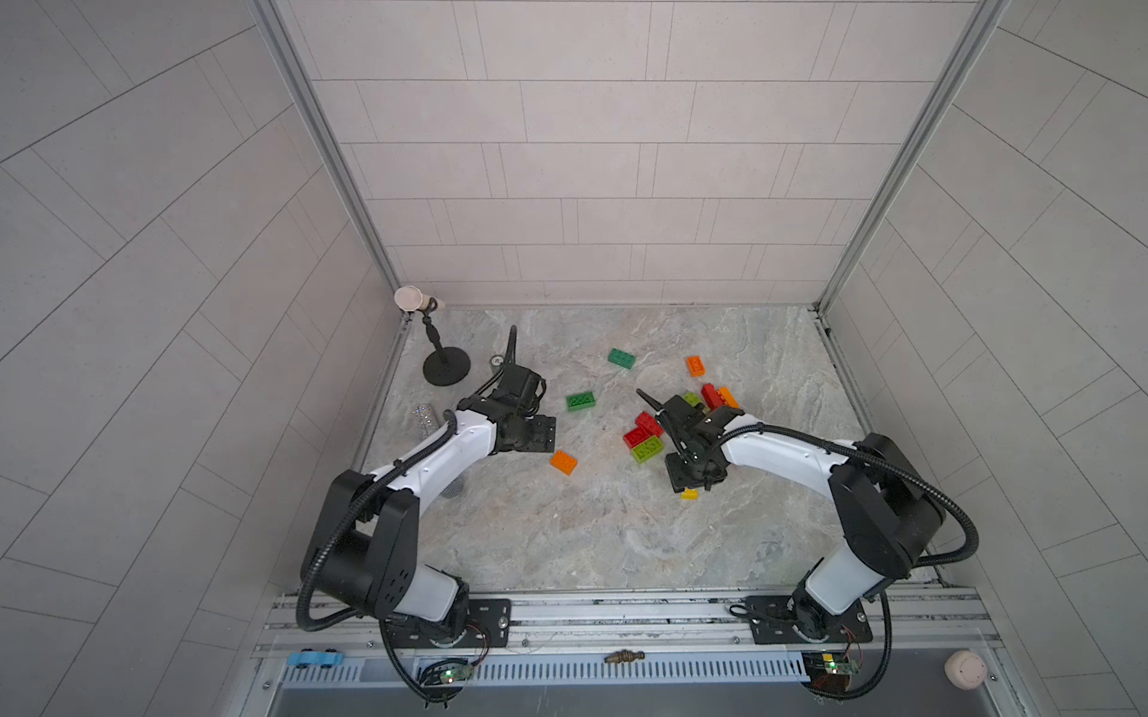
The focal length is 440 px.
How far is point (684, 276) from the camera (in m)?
1.175
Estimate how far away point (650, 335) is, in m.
1.153
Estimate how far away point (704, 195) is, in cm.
100.5
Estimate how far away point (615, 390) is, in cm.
104.1
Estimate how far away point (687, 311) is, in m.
1.205
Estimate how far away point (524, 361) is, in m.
1.092
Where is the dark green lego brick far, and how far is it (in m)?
(617, 357), 1.082 m
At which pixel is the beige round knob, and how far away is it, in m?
(964, 669), 0.673 m
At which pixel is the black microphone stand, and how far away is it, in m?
(443, 367), 1.057 m
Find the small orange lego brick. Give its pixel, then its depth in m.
(696, 368), 1.058 m
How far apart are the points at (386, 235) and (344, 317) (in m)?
0.232
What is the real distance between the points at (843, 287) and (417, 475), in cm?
112.6
